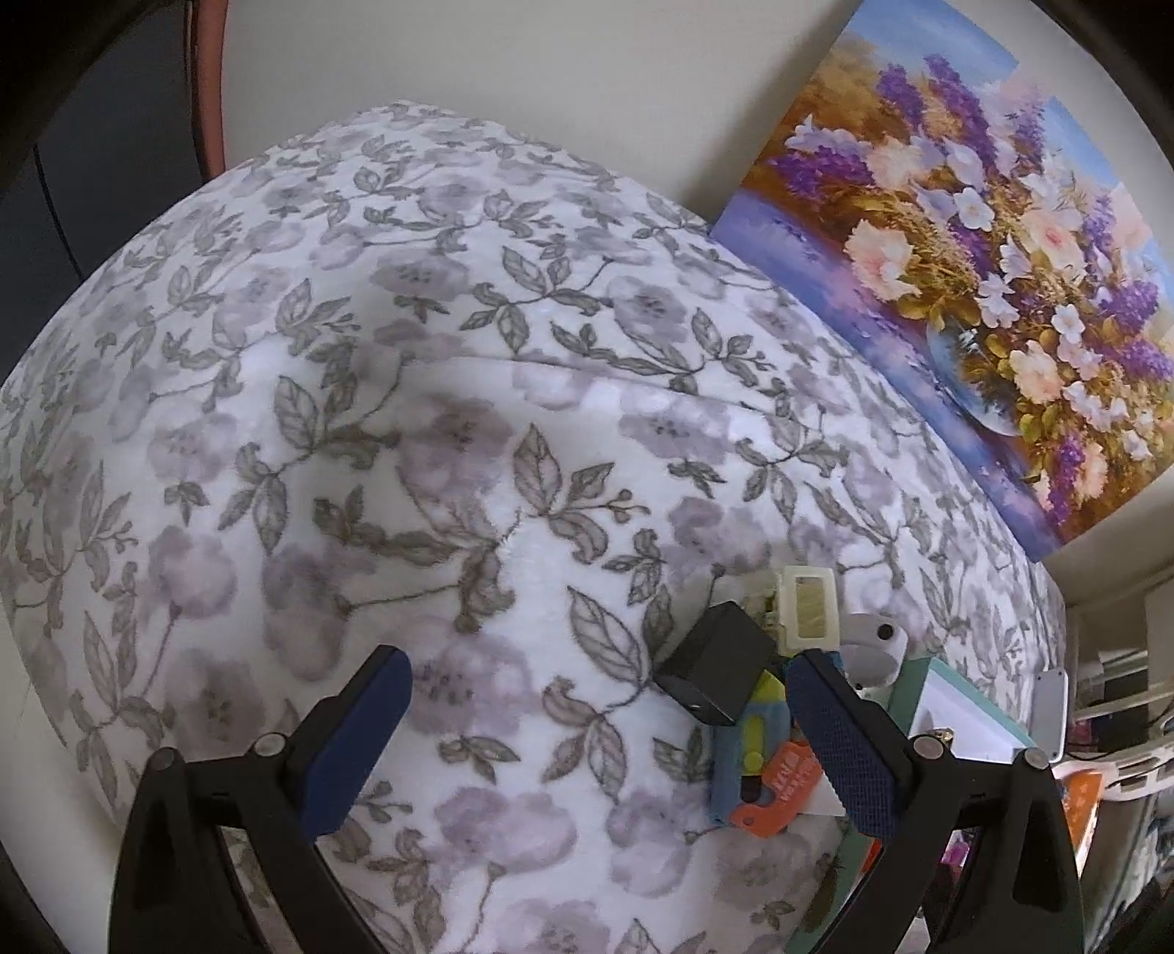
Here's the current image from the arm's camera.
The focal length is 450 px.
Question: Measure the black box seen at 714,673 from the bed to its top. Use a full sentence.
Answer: As it sits, the black box seen at 714,673 is 28 millimeters tall.

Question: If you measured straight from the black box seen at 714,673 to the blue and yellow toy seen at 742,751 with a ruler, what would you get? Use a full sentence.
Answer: The black box seen at 714,673 and the blue and yellow toy seen at 742,751 sit about 48 millimeters from each other.

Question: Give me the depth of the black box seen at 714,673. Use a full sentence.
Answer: The distance between the camera and the black box seen at 714,673 comes out to 196 millimeters.

